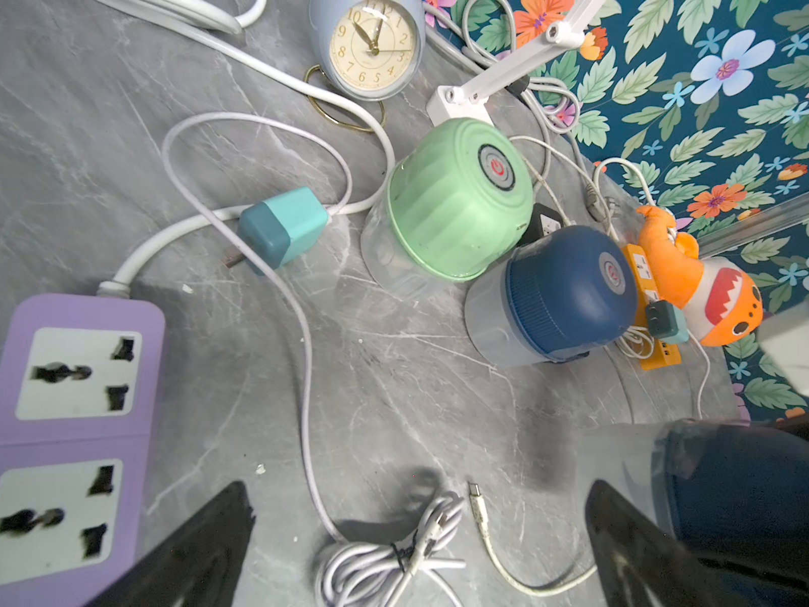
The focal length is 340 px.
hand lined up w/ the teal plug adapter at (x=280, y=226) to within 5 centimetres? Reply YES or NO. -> NO
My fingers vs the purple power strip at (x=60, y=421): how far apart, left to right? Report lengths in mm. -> left: 139 millimetres
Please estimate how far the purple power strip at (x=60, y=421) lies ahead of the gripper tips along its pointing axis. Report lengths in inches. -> 1.4 inches
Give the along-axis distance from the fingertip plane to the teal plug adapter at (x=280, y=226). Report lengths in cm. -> 12.7 centimetres
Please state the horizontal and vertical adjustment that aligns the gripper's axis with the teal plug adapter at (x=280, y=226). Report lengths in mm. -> left: 81 millimetres and up: 39 millimetres
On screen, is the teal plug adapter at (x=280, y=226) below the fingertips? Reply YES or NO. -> NO
